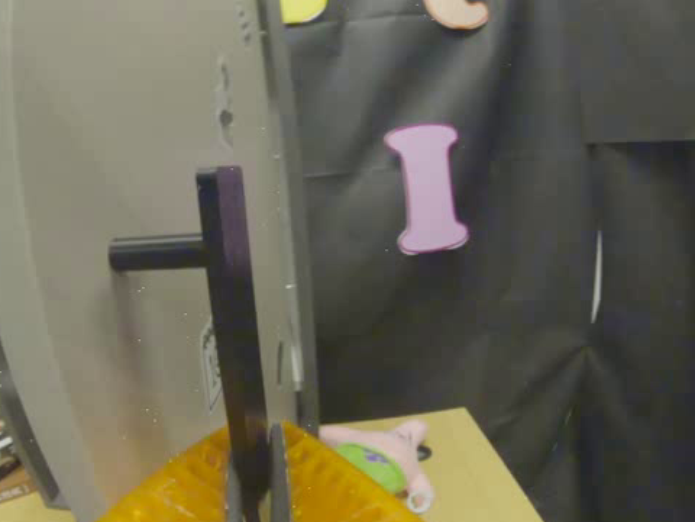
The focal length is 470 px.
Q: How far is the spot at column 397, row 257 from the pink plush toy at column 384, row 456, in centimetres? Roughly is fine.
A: 48 centimetres
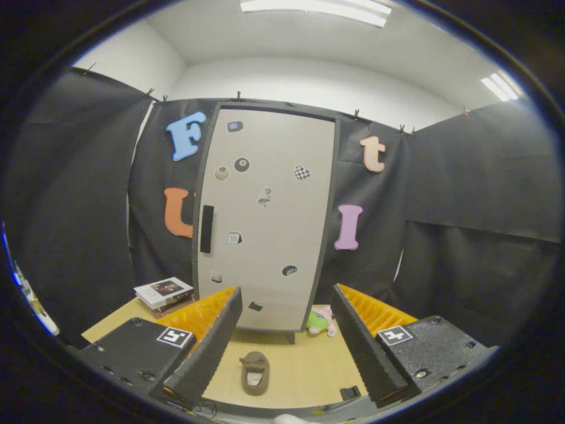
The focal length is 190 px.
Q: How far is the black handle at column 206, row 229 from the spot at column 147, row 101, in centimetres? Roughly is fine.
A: 123 centimetres
